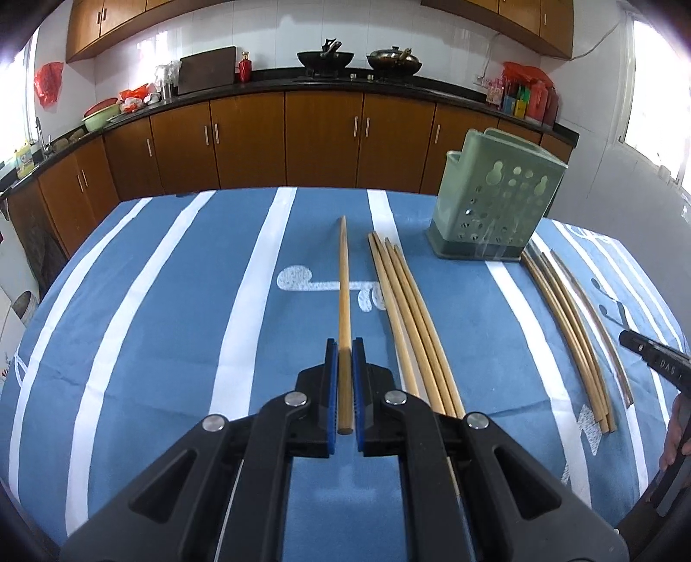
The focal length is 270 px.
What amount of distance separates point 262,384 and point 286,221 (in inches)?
7.85

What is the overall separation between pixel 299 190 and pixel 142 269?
240 mm

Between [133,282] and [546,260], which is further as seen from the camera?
[546,260]

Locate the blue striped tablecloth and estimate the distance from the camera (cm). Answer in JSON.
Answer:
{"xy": [173, 303], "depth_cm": 20.6}

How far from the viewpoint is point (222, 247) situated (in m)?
0.267

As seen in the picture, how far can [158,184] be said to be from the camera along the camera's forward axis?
1.192m

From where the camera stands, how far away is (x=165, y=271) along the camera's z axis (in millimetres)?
233

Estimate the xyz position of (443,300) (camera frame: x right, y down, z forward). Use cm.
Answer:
(9.1, 1.7, 23.4)

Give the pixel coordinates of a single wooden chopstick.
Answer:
(343,277)

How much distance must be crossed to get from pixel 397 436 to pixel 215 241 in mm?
278

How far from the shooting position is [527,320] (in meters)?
0.221

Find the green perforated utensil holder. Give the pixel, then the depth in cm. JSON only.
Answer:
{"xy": [497, 203], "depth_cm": 22.9}

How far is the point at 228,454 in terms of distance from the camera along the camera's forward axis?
58 millimetres

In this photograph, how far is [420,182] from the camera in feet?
4.593

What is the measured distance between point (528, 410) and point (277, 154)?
138.4 cm

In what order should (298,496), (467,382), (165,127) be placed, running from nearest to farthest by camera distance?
(298,496), (467,382), (165,127)

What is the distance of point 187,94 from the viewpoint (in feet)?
3.622

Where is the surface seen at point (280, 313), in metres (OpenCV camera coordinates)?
(-0.052, 0.025, 0.211)

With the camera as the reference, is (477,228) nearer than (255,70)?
Yes

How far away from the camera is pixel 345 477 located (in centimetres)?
12.5
